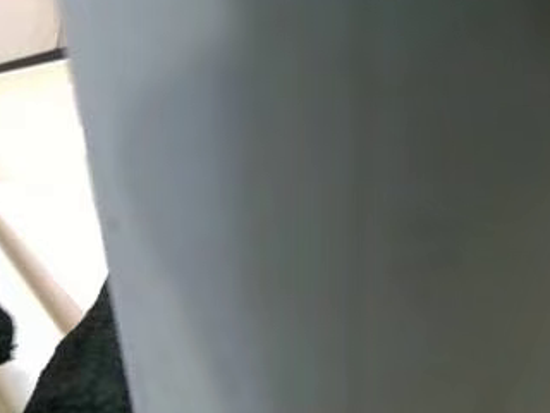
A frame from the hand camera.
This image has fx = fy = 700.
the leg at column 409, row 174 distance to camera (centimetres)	4.5
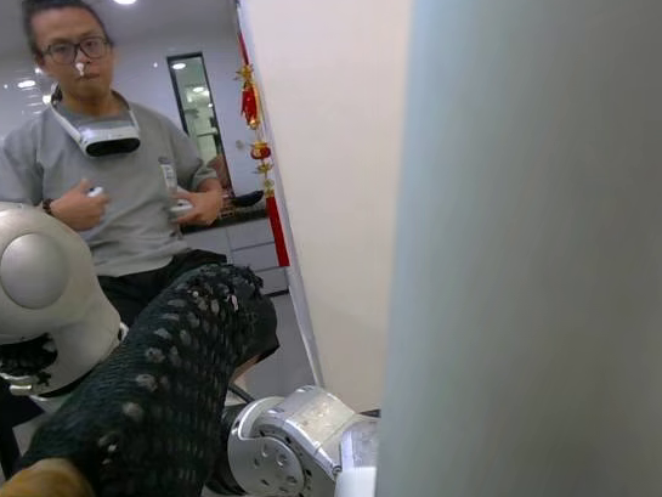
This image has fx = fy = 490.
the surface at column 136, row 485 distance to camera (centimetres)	6.5
